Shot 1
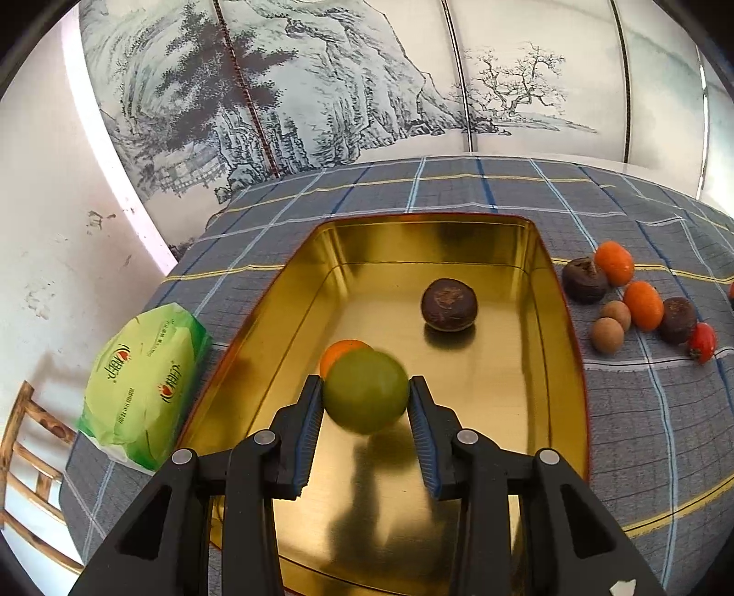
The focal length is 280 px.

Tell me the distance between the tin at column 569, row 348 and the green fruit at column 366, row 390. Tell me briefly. I'd say 9.8 cm.
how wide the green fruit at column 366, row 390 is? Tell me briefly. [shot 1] About 3.1 cm.
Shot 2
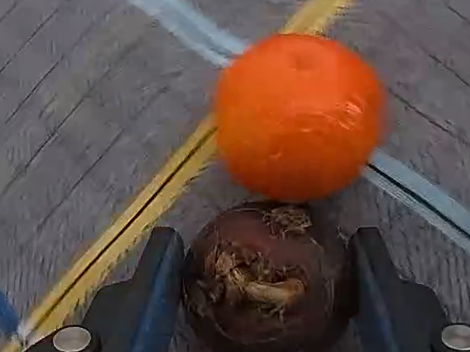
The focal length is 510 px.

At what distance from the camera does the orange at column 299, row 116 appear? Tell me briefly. Around 10.6 cm.
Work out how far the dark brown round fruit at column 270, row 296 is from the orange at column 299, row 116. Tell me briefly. 3.8 cm or so.
